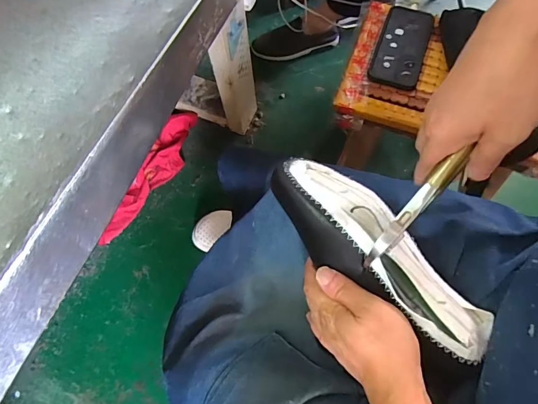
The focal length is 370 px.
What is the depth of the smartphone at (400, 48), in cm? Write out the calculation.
Opposite edges: (412, 9), (389, 86)
Actual size across the line of sight: about 13.7 cm
Apparent size = sqrt((412 - 389)^2 + (86 - 9)^2) = 80 px
Distance from the camera = focal length * actual size / apparent size = 370 * 13.7 / 80 = 63.4 cm
